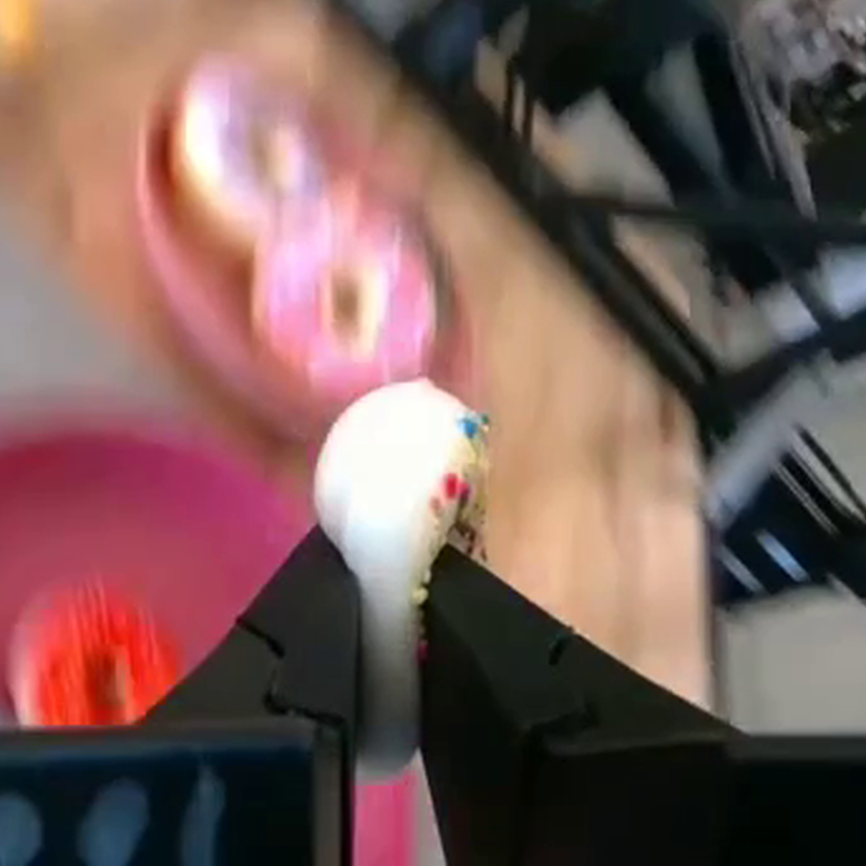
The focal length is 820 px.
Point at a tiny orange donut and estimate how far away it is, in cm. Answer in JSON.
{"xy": [91, 650], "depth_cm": 23.3}
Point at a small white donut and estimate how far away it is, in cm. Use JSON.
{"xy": [399, 477], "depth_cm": 9.7}
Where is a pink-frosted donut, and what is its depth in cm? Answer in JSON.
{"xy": [343, 288], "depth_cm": 34.8}
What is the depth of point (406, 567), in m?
0.089
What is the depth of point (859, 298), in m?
0.606
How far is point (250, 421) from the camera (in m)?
0.343
